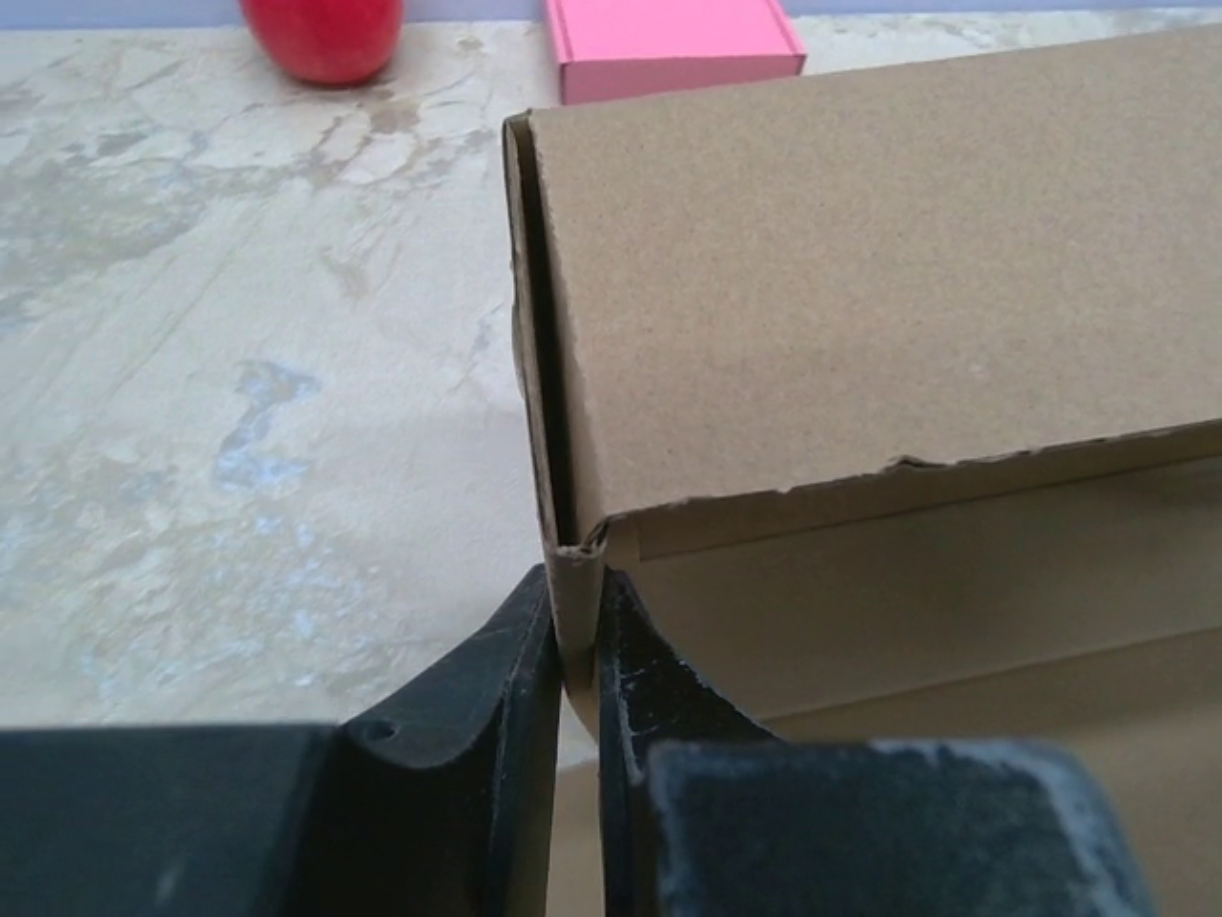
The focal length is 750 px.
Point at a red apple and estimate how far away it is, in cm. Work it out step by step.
Pixel: (333, 42)
Opposite edges: (260, 42), (396, 42)
Size in the image = 396 - 260 = 136 px
Real size ≈ 6.3 cm
Depth = focal length * real size / size in the image = 750 * 6.3 / 136 = 34.7 cm
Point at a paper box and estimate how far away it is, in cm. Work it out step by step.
Pixel: (621, 48)
Opposite edges: (554, 51), (802, 51)
Size in the image = 802 - 554 = 248 px
Real size ≈ 12.9 cm
Depth = focal length * real size / size in the image = 750 * 12.9 / 248 = 39.0 cm
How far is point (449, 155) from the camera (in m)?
0.359
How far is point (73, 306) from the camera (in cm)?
29.5
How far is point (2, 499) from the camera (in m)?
0.253
